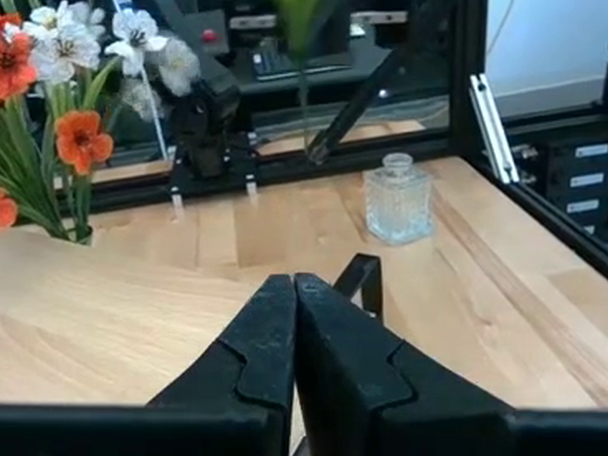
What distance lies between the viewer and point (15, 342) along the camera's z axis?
271 mm

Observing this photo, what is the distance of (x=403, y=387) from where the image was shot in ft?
0.21

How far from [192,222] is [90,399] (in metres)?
0.48

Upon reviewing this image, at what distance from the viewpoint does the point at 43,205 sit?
380 mm

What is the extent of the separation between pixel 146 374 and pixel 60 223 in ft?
0.70

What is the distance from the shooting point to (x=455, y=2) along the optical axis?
0.71 meters

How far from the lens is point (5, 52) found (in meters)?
0.27

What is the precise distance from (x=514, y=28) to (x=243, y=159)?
9.324 feet

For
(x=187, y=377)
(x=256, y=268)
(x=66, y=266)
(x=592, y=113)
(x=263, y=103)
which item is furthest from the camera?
(x=263, y=103)

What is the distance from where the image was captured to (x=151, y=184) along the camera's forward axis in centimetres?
79.1

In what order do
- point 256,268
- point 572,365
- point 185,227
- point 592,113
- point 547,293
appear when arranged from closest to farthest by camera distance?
point 572,365 < point 547,293 < point 256,268 < point 185,227 < point 592,113

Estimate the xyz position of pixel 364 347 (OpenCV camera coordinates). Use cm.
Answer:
(0.8, 1.6, 7.5)

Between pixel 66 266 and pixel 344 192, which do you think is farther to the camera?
pixel 344 192

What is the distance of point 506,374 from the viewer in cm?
43.2

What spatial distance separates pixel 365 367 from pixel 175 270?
0.874ft

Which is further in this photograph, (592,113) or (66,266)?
(592,113)

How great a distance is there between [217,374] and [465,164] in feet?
2.49

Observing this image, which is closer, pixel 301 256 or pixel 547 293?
pixel 547 293

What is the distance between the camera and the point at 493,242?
1.959 ft

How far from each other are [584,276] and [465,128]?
1.014ft

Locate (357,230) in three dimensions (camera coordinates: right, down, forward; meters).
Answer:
(0.060, 0.003, 0.642)

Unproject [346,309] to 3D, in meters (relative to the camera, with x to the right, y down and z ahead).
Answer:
(0.006, 0.013, 0.089)

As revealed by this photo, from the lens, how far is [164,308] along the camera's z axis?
28.8 centimetres
